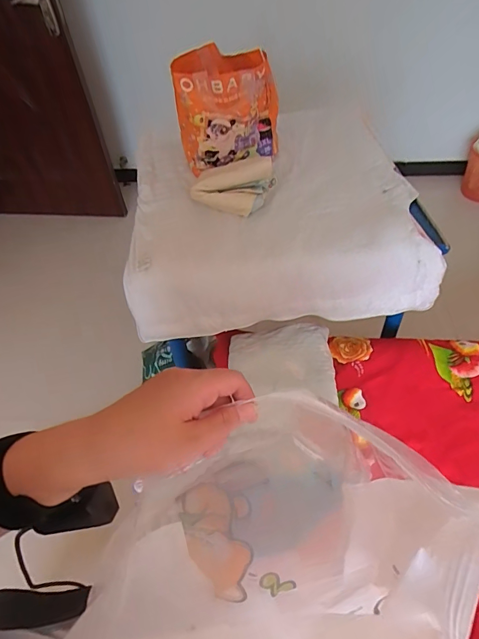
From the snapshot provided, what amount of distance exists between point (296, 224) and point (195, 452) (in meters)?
0.732

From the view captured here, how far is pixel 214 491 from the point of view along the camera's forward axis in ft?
2.674

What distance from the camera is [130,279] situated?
0.881 metres

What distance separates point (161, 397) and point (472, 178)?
2.229 meters

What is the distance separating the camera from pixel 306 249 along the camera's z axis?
0.879 meters

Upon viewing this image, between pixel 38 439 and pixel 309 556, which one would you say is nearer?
pixel 38 439

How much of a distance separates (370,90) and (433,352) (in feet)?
2.831

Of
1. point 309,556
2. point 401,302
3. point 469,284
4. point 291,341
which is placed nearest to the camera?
point 309,556

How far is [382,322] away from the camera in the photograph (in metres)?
1.138

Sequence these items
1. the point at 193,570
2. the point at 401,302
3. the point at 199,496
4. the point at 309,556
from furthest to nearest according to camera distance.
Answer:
the point at 401,302 > the point at 199,496 > the point at 309,556 > the point at 193,570

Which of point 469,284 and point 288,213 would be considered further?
point 469,284

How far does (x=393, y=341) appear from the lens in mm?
1089

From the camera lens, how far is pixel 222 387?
0.302 meters

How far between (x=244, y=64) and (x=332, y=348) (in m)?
0.745

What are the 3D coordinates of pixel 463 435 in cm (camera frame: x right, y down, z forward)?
(52.0, 27.0, 92.4)

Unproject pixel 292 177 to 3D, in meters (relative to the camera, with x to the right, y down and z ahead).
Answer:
(0.146, -0.390, 1.101)

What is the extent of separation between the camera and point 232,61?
99.0 centimetres

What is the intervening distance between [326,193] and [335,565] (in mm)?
827

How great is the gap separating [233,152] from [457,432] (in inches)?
34.90

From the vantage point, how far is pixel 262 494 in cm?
79.3

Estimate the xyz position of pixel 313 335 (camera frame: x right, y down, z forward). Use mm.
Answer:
(190, 41, 1023)

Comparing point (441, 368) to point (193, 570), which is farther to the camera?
point (441, 368)

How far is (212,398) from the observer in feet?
0.979
